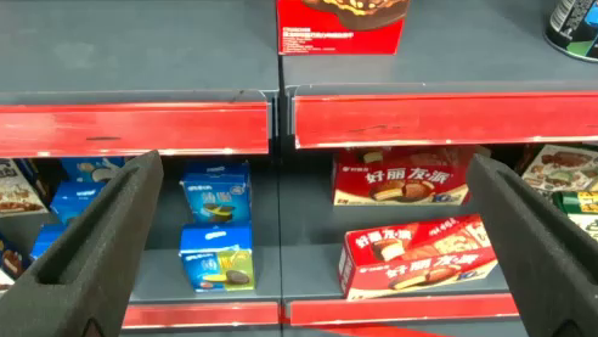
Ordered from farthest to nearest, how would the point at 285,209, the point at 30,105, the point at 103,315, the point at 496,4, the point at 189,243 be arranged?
1. the point at 285,209
2. the point at 189,243
3. the point at 496,4
4. the point at 30,105
5. the point at 103,315

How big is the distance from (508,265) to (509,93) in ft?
0.755

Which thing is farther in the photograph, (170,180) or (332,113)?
(170,180)

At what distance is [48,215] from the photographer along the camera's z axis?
2.108 ft

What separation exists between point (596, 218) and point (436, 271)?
0.689 feet

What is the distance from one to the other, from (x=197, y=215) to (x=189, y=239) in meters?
0.130

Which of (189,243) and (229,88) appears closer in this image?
(229,88)

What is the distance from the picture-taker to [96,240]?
0.287 ft

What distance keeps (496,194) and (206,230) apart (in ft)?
1.369

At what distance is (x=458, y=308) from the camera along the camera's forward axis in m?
0.606

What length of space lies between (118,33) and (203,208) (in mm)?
312

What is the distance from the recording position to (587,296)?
7.6 centimetres

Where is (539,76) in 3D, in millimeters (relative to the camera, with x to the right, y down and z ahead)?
(179, -69, 303)

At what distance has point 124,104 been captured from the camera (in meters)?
0.284

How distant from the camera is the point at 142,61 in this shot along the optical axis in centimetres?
31.3

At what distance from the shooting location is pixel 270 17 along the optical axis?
0.353 meters

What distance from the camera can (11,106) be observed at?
282 millimetres

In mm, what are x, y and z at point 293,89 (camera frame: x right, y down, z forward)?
(-5, -57, 291)

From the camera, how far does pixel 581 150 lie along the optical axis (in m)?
0.582

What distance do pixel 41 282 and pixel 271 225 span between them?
59.0 cm

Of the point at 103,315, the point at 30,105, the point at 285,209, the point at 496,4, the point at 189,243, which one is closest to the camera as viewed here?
the point at 103,315

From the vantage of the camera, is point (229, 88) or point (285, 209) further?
point (285, 209)

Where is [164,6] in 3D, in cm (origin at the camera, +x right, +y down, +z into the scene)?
(-12.6, -15.1, 37.0)
